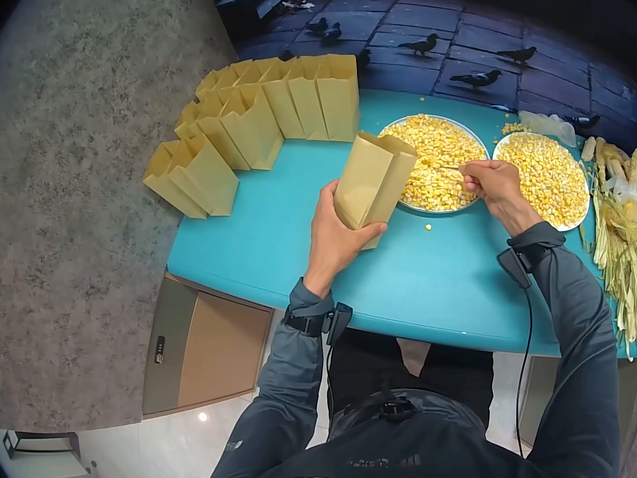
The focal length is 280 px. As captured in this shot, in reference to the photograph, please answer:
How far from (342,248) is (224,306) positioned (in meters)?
0.646

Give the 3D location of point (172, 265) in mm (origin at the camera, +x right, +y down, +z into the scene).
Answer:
(-362, 59, 621)

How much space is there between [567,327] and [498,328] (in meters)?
0.138

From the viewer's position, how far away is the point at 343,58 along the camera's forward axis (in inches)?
18.26

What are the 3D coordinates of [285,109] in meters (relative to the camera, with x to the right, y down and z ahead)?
(-0.078, -0.273, 0.554)

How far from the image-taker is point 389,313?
0.453 meters

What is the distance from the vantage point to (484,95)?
534 mm

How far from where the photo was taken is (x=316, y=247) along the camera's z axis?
16.38 inches

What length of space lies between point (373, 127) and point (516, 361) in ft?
3.725

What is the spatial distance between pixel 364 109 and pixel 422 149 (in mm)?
222

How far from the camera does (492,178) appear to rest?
0.376 metres

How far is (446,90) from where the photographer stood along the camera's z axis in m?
0.569

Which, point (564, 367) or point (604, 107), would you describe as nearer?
point (564, 367)

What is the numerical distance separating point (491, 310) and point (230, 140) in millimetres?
598

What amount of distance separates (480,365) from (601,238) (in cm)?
43.8

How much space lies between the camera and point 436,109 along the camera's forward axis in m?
0.588

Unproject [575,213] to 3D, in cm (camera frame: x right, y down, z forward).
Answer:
(50.5, -5.7, 38.4)

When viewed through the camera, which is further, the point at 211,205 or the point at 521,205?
the point at 211,205

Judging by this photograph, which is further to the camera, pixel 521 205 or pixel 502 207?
pixel 502 207

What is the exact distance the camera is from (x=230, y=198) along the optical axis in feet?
1.987

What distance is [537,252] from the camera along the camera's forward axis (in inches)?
12.44
